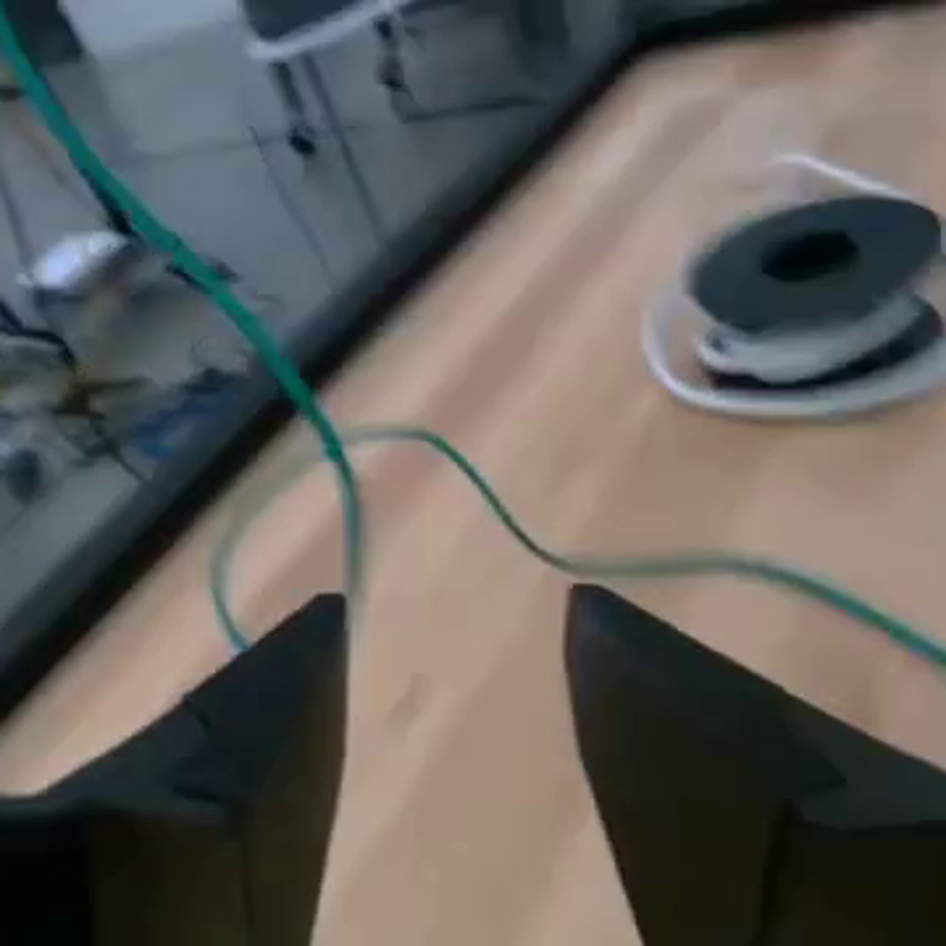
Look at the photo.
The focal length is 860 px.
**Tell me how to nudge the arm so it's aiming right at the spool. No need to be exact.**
right by 0.11 m, up by 0.01 m

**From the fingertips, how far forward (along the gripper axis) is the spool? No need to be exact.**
0.13 m

